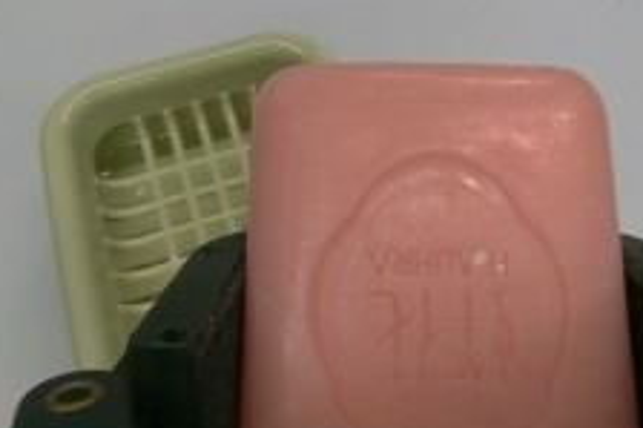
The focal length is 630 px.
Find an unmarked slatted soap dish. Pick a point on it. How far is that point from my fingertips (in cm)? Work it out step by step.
Where the fingertips would meet: at (412, 283), depth ~ 11.4 cm
Unmarked slatted soap dish: at (144, 130), depth ~ 18.4 cm
Forward = object depth - fingertip depth = 18.4 - 11.4 = 7.0 cm
Right of the fingertips ~ -7.3 cm
Down from the fingertips ~ -4.0 cm
Distance = sqrt(forward**2 + right**2 + down**2) = sqrt(7.0**2 + (-7.3)**2 + (-4.0)**2) = 10.9 cm
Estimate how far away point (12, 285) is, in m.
0.18
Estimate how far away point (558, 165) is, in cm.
8.3
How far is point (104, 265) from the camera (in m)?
0.16
